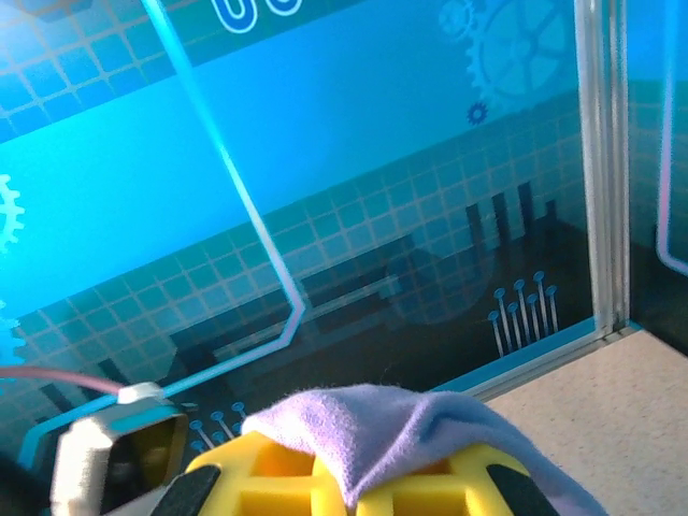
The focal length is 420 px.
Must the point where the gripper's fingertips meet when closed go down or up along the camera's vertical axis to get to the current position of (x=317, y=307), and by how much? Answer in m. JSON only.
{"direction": "down", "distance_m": 0.033}

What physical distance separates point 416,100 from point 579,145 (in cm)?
26.9

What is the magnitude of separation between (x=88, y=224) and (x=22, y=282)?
116 mm

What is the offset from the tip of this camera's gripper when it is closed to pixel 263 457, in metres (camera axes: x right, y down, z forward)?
(-0.015, -0.002, -0.024)

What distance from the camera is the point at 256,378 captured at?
25.83 inches

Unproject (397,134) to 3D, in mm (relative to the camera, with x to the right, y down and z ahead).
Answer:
(68, -167, 550)

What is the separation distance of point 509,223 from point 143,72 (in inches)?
20.85

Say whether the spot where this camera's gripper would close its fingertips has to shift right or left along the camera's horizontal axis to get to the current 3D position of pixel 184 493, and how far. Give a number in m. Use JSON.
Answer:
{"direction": "left", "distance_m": 0.023}

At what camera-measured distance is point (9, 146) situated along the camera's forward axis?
0.460 metres

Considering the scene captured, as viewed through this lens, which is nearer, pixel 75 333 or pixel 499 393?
pixel 75 333

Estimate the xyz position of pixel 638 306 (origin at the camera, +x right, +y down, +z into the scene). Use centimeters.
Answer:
(49.1, 7.5, 69.9)

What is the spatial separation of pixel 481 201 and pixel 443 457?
59.3 centimetres

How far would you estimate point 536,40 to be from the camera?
1.768 feet

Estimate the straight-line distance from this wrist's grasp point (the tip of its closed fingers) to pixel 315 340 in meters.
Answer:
0.567

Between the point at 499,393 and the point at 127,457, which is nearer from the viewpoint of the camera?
the point at 127,457

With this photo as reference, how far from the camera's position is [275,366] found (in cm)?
65.4

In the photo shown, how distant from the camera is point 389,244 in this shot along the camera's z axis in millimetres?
613

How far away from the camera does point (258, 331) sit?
0.623m

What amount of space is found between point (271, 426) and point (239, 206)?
1.624 feet

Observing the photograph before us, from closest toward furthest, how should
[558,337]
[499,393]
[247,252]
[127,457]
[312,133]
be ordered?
[127,457] < [312,133] < [247,252] < [499,393] < [558,337]

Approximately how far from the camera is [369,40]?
0.496 metres

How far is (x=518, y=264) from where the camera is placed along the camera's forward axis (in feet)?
2.234

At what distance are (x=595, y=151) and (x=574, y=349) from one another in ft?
1.123

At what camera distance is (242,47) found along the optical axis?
1.544 ft

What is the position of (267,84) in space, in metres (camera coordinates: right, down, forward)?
(-0.092, -0.209, 0.491)

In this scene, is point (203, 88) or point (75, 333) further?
point (75, 333)

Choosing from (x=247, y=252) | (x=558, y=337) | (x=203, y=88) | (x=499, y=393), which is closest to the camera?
(x=203, y=88)
